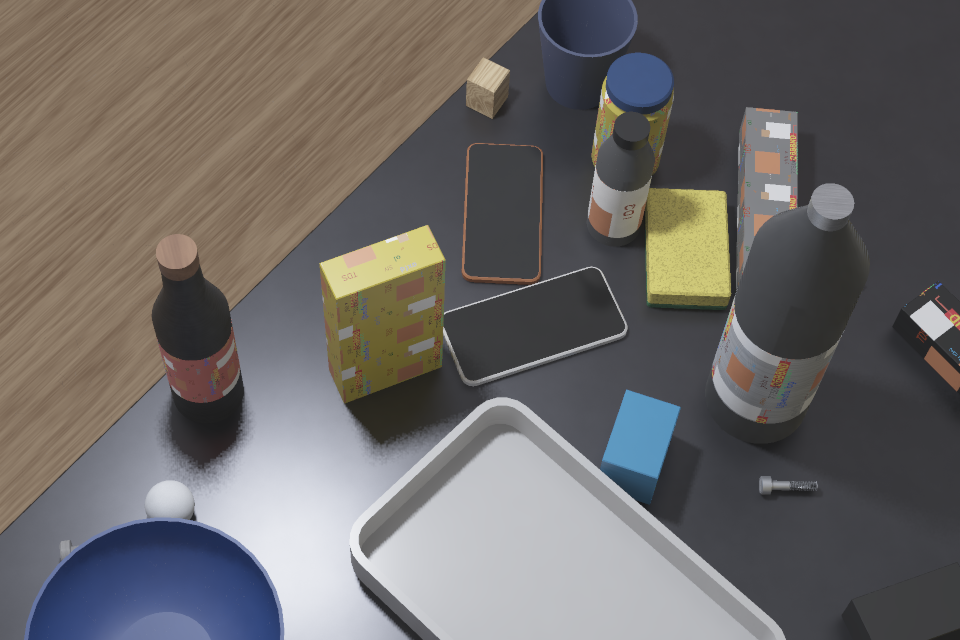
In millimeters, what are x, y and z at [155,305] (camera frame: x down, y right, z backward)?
(-11, -250, -1351)

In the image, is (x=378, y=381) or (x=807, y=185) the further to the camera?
(x=807, y=185)

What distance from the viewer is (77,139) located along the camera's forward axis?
2568mm

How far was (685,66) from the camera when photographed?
1.666 m

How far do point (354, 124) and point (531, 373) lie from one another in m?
1.168

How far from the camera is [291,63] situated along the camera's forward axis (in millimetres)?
2648

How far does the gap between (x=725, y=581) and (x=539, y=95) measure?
1.682 feet

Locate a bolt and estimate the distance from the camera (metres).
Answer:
(784, 485), 1.449 metres

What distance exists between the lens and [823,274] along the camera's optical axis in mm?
1258

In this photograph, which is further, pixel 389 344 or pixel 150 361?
pixel 150 361

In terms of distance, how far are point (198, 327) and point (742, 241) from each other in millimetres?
492

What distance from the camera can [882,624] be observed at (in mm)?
1364

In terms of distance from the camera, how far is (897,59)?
1.678 metres

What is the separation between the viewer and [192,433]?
4.807 feet

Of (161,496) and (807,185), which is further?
(807,185)

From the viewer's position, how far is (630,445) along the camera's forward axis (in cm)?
141.3

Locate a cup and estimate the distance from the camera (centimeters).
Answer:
[583, 36], 164.2 centimeters

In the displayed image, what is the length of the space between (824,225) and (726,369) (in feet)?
0.718

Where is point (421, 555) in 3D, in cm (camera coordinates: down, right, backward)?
(19.0, -4.7, -141.7)
